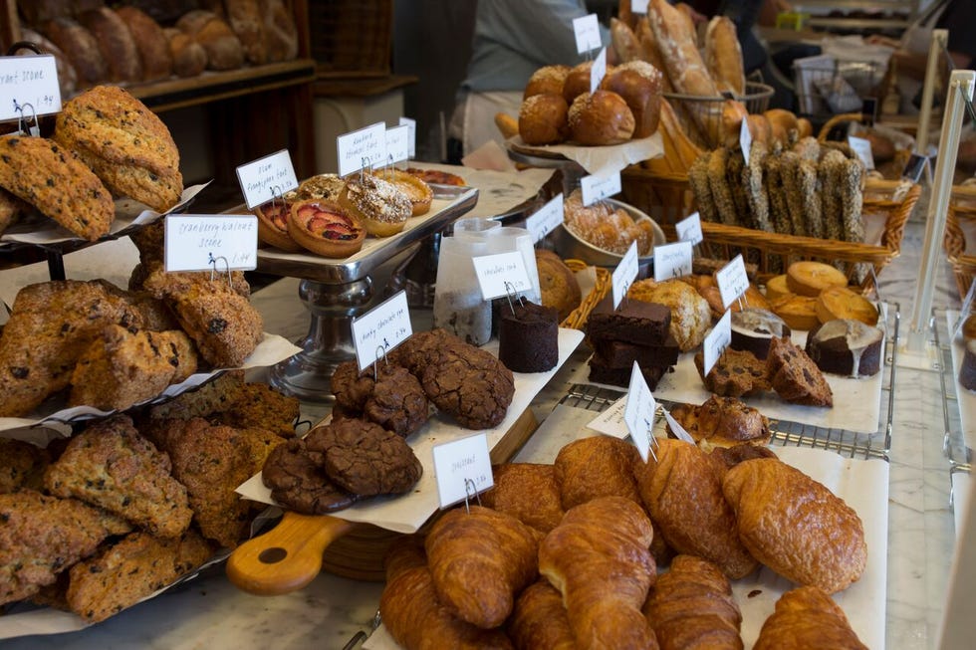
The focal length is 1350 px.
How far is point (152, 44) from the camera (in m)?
2.362
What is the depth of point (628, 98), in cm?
195.3
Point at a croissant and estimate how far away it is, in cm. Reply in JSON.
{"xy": [603, 572], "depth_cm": 103.8}
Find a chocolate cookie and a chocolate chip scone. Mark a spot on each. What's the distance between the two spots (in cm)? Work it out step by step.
Chocolate cookie: pixel (365, 457), depth ≈ 115.8 cm
Chocolate chip scone: pixel (122, 144), depth ≈ 115.1 cm
Difference across the image ≈ 33.7 cm
Depth difference = 115.8 − 115.1 = 0.7 cm
Distance = √(difference across the image² + depth difference²) = √(33.7² + 0.7²) = 33.7 cm
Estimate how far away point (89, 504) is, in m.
1.135
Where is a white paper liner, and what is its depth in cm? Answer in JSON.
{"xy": [422, 448], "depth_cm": 125.7}
